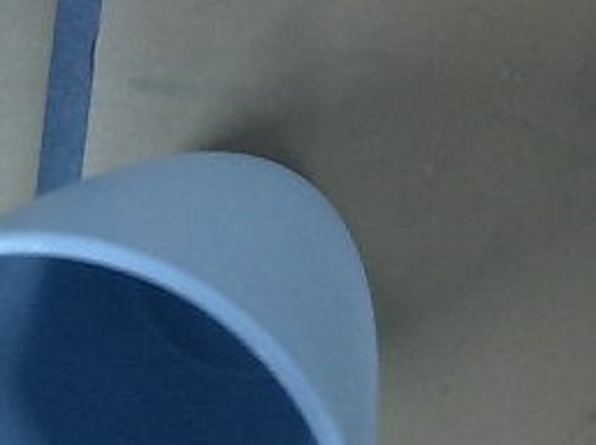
Distance of point (107, 54) from the lens?
[A] 230 mm
[B] 155 mm
Answer: [A]
please estimate depth for point (437, 38)
[A] 216 mm
[B] 117 mm
[C] 64 mm
Answer: [A]
For this image, determine the depth of point (499, 42).
[A] 350 mm
[B] 214 mm
[C] 131 mm
Answer: [B]
How far apart are point (24, 161) and point (411, 156) in real space, point to point?
[A] 86 mm
[B] 40 mm
Answer: [A]
What's the camera depth reading for point (260, 140)?
[A] 342 mm
[B] 229 mm
Answer: [B]
Depth estimate for point (411, 156), please.
[A] 224 mm
[B] 148 mm
[C] 98 mm
Answer: [A]
